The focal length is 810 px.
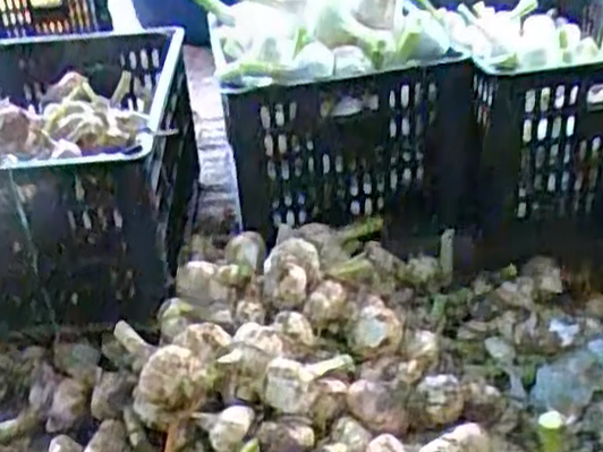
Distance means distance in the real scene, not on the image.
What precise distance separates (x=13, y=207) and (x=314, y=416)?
40.2 cm

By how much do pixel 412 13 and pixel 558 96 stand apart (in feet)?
0.74

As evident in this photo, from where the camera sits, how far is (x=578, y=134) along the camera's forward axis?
3.268ft

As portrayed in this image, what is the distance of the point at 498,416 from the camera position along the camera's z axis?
0.80 m

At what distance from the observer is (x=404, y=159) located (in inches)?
42.32

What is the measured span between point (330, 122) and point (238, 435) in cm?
44.8

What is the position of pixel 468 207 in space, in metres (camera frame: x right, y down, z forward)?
(0.234, -0.025, 1.150)

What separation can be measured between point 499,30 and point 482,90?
169mm

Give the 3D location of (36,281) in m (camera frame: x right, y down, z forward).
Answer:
(-0.314, 0.066, 0.936)

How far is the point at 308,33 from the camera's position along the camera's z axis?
1.04 m

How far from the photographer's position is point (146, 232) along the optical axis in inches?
35.68

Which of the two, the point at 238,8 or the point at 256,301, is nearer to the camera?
the point at 256,301

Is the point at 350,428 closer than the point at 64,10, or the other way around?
the point at 350,428

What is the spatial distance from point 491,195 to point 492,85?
0.18m

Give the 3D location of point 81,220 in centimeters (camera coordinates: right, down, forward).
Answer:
(-25.3, -0.7, 91.2)

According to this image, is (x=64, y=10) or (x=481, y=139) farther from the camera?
(x=64, y=10)

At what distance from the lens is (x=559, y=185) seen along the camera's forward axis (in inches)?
41.89

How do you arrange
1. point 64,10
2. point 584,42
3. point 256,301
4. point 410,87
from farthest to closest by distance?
point 64,10 > point 584,42 > point 410,87 > point 256,301

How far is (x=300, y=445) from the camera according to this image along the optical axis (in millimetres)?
725

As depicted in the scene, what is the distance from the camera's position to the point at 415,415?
742 mm

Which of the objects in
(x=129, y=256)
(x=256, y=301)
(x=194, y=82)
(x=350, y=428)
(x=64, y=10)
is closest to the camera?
(x=350, y=428)

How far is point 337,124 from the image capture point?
3.342ft

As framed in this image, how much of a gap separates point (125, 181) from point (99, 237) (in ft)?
0.29
